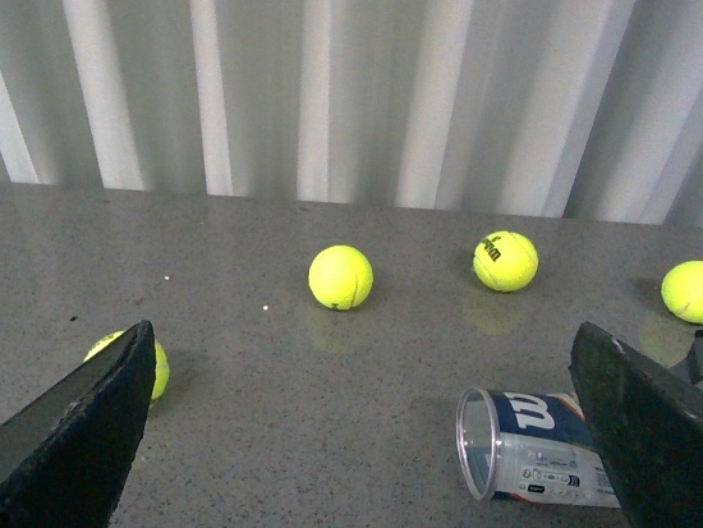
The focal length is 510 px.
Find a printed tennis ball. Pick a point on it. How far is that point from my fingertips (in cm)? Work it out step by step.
Where the fingertips would meet: pixel (357, 344), depth ≈ 10.2 cm
Printed tennis ball: pixel (505, 261), depth ≈ 55.7 cm
Forward = object depth - fingertip depth = 55.7 - 10.2 = 45.5 cm
Right of the fingertips ≈ 20.2 cm
Down from the fingertips ≈ 0.6 cm
Total distance = √(forward² + right² + down²) = √(45.5² + 20.2² + 0.6²) = 49.8 cm
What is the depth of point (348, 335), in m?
0.51
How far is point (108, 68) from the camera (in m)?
0.67
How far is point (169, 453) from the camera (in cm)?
38.9
